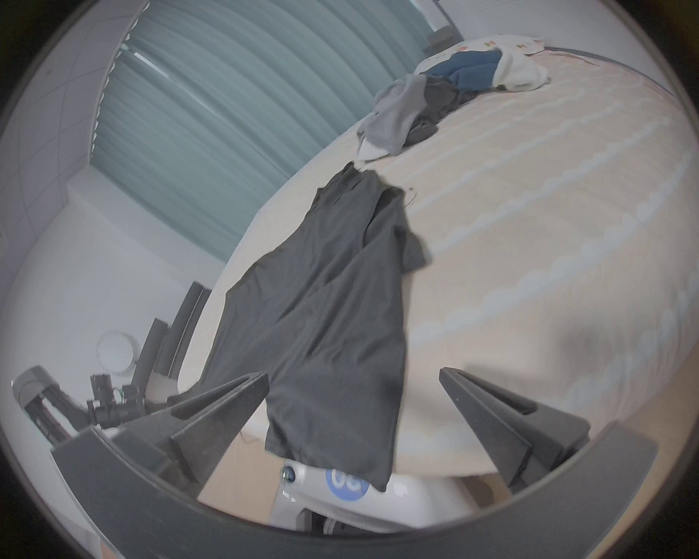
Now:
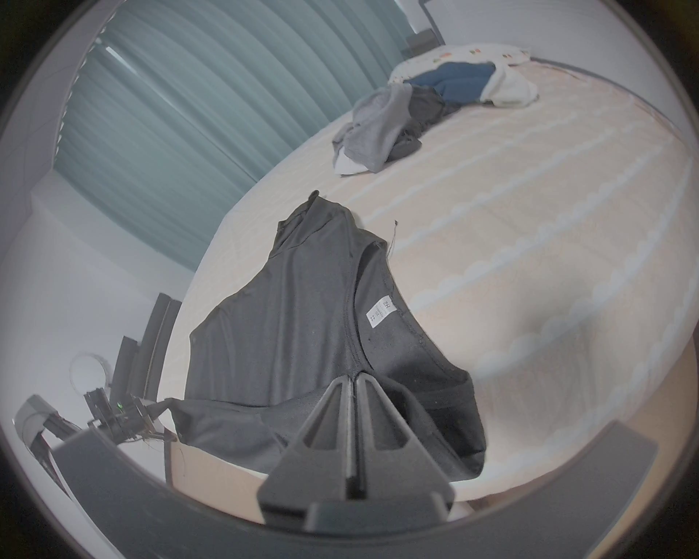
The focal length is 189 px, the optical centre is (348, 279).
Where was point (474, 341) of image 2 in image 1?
[481, 280]
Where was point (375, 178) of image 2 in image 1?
[395, 160]
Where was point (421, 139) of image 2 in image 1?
[438, 124]
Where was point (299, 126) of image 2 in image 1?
[329, 126]
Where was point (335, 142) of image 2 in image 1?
[359, 133]
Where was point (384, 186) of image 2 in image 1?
[402, 165]
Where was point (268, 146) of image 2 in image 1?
[300, 146]
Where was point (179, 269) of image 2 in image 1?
[213, 260]
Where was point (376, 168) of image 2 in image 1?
[395, 151]
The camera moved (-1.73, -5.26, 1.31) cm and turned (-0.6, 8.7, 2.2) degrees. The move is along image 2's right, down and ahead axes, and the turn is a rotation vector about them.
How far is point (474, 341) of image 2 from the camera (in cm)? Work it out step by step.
In image 1: (481, 280)
Lens distortion: too large to triangulate
Estimated depth ~ 12.7 cm
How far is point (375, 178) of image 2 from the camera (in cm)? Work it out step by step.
In image 1: (395, 160)
Lens distortion: too large to triangulate
Estimated depth ~ 31.9 cm
